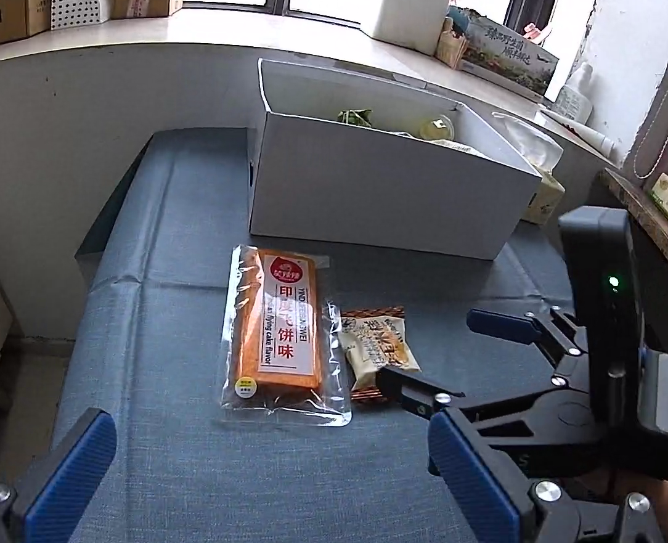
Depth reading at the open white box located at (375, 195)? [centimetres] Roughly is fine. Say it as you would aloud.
thirty-four centimetres

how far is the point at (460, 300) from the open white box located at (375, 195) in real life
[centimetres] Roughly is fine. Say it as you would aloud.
thirteen centimetres

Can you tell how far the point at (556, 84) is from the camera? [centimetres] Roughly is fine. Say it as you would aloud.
eighty-seven centimetres

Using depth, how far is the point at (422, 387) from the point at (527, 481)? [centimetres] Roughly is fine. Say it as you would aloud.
eleven centimetres

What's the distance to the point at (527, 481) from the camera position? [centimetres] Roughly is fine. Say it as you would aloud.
seven centimetres

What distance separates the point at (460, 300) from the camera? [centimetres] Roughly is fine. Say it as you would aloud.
thirty-six centimetres

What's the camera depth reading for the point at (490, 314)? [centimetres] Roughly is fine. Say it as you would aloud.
twenty-six centimetres

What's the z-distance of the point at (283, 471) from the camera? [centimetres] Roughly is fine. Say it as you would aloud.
twenty centimetres

